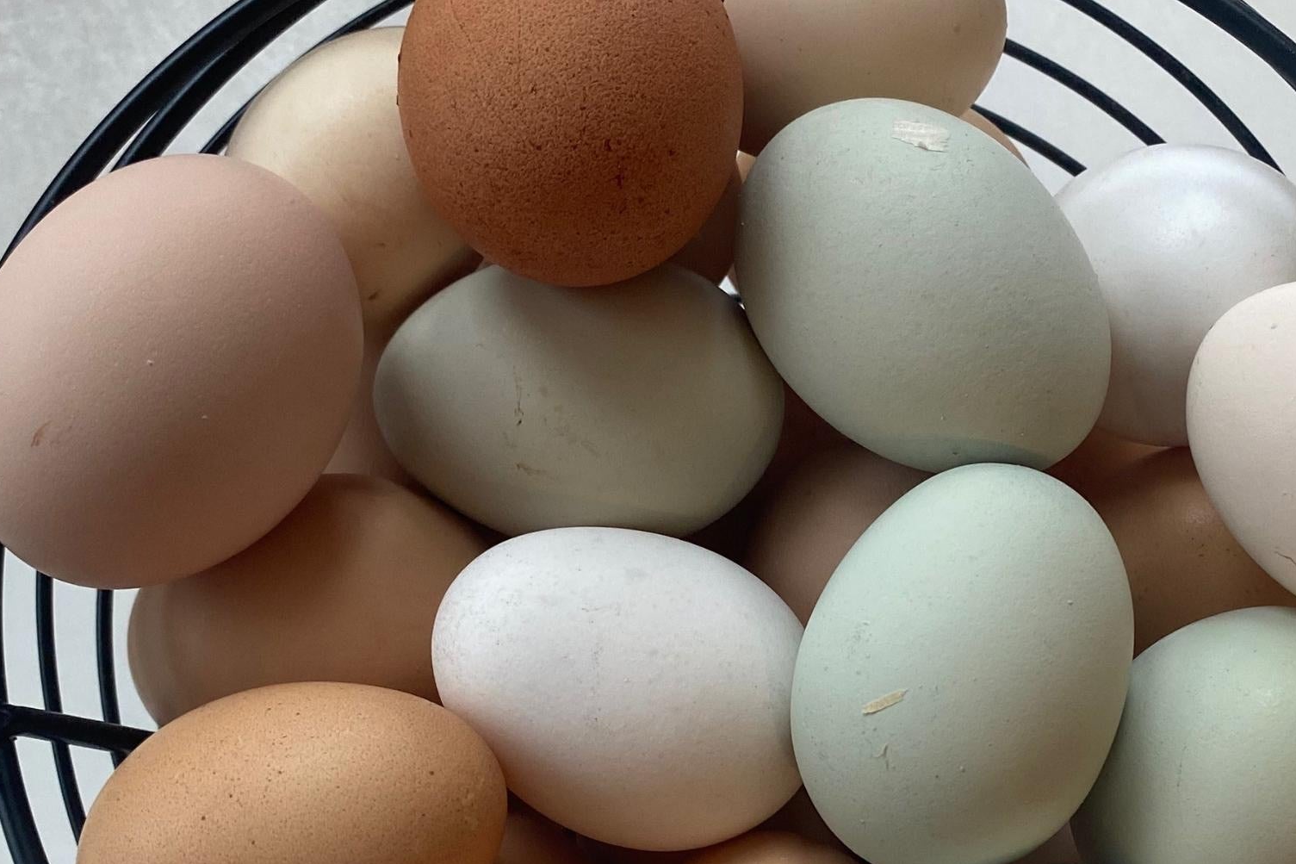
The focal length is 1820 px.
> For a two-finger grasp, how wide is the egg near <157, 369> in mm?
48 mm
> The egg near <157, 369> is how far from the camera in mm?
231 mm
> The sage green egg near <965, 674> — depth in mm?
225 mm
